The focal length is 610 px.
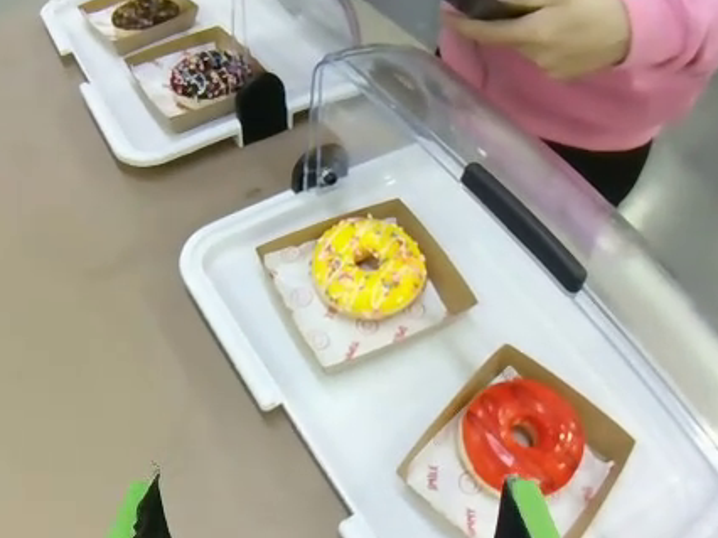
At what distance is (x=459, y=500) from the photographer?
416 millimetres

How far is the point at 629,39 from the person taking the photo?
416 mm

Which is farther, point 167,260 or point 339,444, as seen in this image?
point 167,260

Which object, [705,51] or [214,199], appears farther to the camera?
[214,199]

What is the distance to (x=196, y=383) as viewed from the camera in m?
0.46

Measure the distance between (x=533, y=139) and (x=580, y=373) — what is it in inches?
8.27

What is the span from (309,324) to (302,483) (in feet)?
0.43

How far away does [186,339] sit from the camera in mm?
484

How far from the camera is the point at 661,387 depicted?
0.28m

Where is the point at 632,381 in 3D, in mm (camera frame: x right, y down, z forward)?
(242, 94, 493)

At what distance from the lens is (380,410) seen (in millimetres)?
454

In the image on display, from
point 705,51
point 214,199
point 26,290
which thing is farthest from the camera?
point 214,199

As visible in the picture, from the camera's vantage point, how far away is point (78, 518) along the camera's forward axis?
15.15 inches

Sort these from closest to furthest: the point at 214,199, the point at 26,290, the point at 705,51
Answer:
the point at 705,51 < the point at 26,290 < the point at 214,199

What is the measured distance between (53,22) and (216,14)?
0.23 m

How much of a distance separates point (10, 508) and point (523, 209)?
16.26 inches

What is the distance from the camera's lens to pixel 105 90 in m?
0.66

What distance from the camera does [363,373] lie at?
0.47 m

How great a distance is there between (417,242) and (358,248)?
55mm

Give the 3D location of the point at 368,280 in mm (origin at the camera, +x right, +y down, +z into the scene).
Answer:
(8, 9, 488)

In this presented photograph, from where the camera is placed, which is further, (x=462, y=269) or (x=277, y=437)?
(x=462, y=269)

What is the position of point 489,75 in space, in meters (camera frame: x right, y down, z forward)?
(0.171, -0.254, 0.758)

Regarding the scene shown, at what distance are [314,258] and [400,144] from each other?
18.3 centimetres
